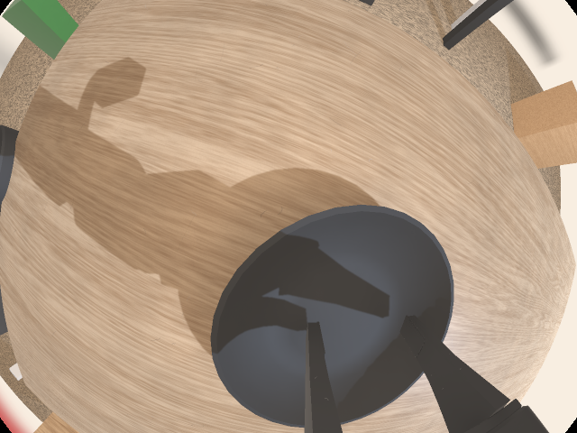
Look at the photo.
point-to-point distance the bowl at (351,301)–the surface at (244,41) (mm):
191
the bowl at (351,301) observed depth (mm):
125
depth to the surface at (215,67) (mm):
117
